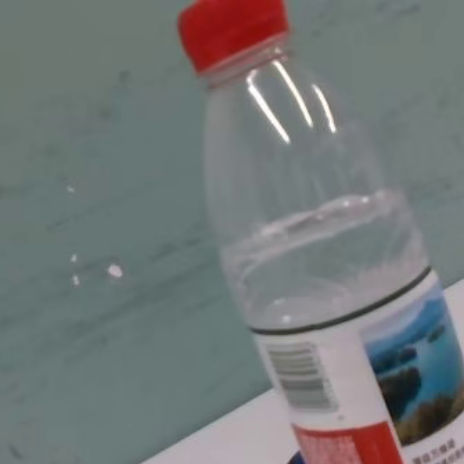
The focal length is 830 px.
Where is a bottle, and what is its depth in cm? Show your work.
Location: (335, 290)
Endpoints: (246, 319), (424, 250)
Apparent span = sqrt((424 - 246)**2 + (319 - 250)**2) = 191 px
Real span ~ 6.0 cm
Depth = focal length * real span / apparent span = 830 * 6.0 / 191 = 26.1 cm
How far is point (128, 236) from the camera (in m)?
0.542
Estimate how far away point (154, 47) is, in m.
0.535
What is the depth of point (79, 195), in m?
0.524
